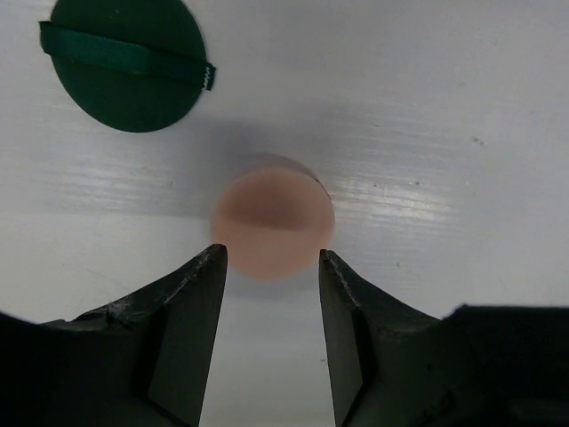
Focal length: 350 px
Would a block dropped immediately to the image-right of the peach puff at [274, 213] crowd the space between the peach puff at [274, 213] and the green disc at [124, 67]?
1: no
2: yes
1
If the robot must leave behind whichever item appears nearer the bottom of the photo, which of the peach puff at [274, 213] or the green disc at [124, 67] does it take?
1: the green disc
2: the peach puff
1
Which half of the photo, right or left, would you crop off to keep the green disc at [124, 67]?
1: right
2: left
1
If the items were numbered upward starting from the bottom of the picture, which of the green disc at [124, 67] or the peach puff at [274, 213] gets the smaller number?
1: the green disc
2: the peach puff
2
